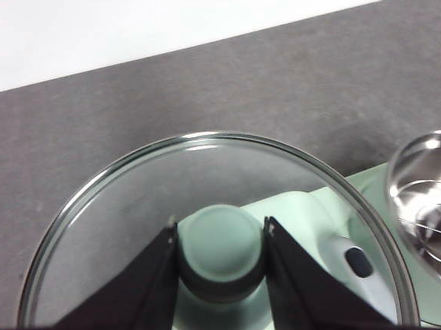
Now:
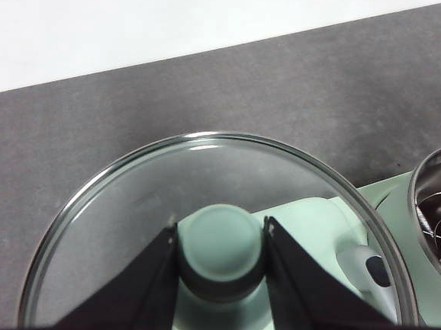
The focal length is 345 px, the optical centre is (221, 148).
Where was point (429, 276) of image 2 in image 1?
[407, 264]
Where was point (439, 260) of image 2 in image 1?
[420, 249]
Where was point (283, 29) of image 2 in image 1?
[263, 23]
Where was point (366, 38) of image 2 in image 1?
[346, 29]
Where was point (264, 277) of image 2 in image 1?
on the gripper
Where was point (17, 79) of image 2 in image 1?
out of view
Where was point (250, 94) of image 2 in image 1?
[232, 89]
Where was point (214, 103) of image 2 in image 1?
[195, 100]
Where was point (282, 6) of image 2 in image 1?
[261, 0]
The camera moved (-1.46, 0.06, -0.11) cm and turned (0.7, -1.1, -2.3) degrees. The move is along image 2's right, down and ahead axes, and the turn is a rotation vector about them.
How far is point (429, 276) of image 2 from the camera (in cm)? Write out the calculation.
Same point in image 1: (407, 264)
Lens distortion: small
Without the rotation = (407, 264) rotated by (-0.7, 1.1, 2.3) degrees = (411, 278)
Shift in x = 411 - 429 = -18 px
Pixels from centre = 411 - 221 = 190 px
Depth = (focal length * move right - pixels from centre * move ahead) / shift = (345 * (-1.46) - 190 * (-0.11)) / (-18) = (-503.7 - (-20.9)) / (-18) = -482.8 / (-18) = 26.8 cm
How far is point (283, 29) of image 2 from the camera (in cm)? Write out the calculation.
Same point in image 1: (263, 23)
Lens distortion: small
Without the rotation = (263, 23) rotated by (-0.7, 1.1, 2.3) degrees = (274, 29)
Shift in x = 274 - 283 = -9 px, too small to triangulate
Depth by eye ≈ 59.8 cm
